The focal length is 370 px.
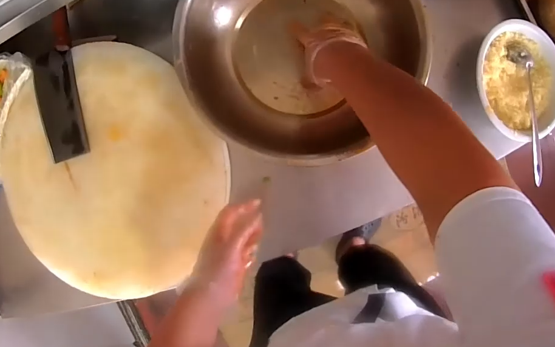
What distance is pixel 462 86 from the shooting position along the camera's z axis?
2.294 ft

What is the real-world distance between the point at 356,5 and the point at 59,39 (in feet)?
1.78

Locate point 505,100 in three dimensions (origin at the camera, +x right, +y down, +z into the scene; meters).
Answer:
(0.441, -0.121, 0.611)

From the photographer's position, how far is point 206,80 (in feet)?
1.92

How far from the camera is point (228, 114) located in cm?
60.2

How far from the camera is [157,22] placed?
71.8 centimetres

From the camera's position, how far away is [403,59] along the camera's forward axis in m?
0.56

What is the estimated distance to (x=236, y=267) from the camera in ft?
1.58

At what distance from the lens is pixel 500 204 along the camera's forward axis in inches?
10.16

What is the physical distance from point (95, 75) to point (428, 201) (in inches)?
22.33

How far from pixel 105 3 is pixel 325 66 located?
0.51m

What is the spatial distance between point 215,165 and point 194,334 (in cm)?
28.1

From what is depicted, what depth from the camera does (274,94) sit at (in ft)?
2.16

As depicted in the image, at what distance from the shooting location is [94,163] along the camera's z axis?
609 millimetres

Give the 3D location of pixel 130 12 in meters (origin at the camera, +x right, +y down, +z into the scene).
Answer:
(-0.315, -0.334, 0.695)

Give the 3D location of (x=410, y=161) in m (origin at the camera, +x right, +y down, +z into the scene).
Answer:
(0.131, -0.009, 0.353)
